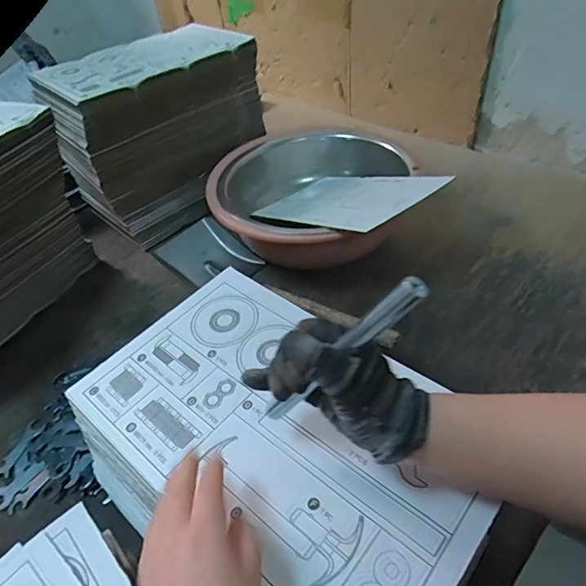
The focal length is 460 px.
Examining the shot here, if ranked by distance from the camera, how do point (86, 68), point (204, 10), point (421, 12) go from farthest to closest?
point (204, 10)
point (421, 12)
point (86, 68)

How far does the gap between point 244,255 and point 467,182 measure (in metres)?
0.486

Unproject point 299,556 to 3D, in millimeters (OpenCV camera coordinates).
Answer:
(4, 188, 328)

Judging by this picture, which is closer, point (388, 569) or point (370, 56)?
point (388, 569)

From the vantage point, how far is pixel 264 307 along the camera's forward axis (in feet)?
1.691

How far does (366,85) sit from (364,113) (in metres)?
0.078

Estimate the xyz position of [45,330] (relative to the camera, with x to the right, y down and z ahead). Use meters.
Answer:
(-0.420, 0.064, 0.779)

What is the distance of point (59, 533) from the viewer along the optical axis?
42.1 centimetres

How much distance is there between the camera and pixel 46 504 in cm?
56.7

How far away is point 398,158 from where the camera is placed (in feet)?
2.818

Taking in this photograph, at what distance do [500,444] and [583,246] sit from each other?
27.39 inches

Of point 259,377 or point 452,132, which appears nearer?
point 259,377

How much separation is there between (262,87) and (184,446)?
1307 mm

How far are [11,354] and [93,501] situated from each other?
1.060 ft

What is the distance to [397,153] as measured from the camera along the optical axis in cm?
85.9

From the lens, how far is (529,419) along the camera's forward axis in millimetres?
304

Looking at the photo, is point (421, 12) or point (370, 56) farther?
point (370, 56)

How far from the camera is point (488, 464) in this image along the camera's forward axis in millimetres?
310

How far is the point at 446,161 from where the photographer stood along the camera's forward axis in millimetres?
1032

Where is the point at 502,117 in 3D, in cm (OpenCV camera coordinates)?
(46.2, -38.6, 101.3)

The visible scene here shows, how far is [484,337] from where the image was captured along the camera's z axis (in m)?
0.675

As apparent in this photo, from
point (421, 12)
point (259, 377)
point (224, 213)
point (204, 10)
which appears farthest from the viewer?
point (204, 10)

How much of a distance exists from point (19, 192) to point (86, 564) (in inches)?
22.27
